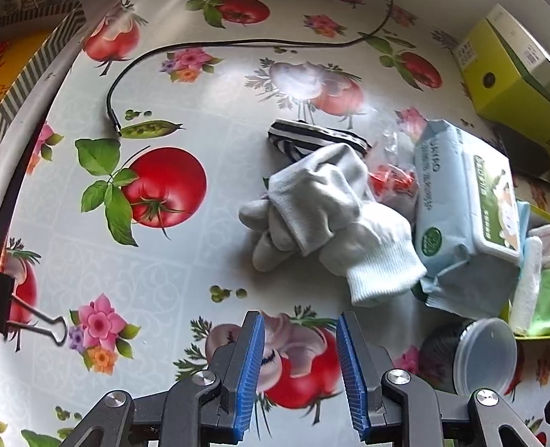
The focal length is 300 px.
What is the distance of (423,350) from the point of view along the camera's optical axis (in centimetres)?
21.3

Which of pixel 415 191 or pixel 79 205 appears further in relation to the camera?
pixel 415 191

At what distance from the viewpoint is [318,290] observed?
0.710 ft

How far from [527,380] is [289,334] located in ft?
1.025

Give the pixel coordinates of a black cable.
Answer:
(226,42)

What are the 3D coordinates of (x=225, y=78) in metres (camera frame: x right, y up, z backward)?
(-0.049, 0.139, -0.260)

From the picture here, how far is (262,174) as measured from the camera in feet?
0.776

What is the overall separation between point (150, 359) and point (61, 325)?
0.255 ft

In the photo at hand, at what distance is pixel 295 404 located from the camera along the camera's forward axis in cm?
18.7

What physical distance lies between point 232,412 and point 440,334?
0.688ft

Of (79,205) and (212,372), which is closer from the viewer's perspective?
(212,372)

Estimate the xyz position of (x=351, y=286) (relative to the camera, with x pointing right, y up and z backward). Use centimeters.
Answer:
(5.3, -4.4, -19.9)

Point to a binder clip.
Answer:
(33, 318)

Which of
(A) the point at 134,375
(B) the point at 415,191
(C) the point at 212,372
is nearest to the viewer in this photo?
(C) the point at 212,372

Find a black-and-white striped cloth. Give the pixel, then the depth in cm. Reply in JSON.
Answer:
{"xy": [314, 140], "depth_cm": 21.4}

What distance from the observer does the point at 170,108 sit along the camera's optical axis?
24.0cm

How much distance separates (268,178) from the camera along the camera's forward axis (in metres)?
0.237

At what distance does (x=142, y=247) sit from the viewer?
20.3cm

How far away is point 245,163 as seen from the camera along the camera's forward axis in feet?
0.778

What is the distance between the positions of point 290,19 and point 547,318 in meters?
0.476
